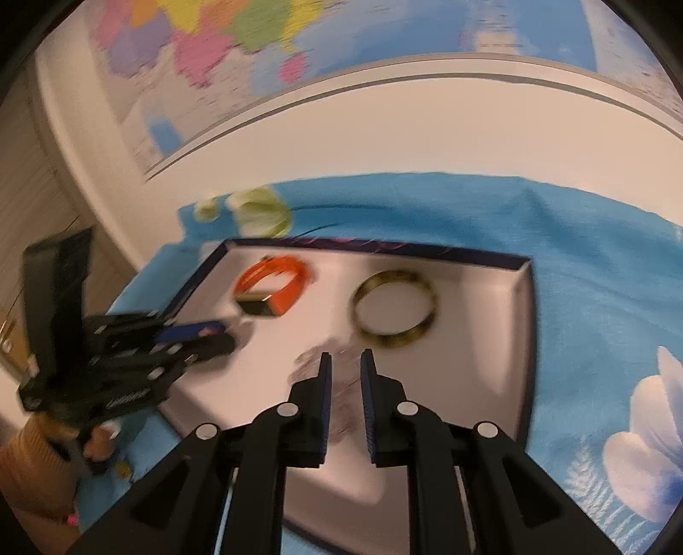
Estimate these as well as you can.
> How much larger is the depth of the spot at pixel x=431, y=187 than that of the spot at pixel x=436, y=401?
about 8.1 cm
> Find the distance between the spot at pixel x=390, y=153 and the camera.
about 22.1 cm
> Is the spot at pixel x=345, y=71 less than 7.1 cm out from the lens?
no
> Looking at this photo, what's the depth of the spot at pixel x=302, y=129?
about 23.8 cm
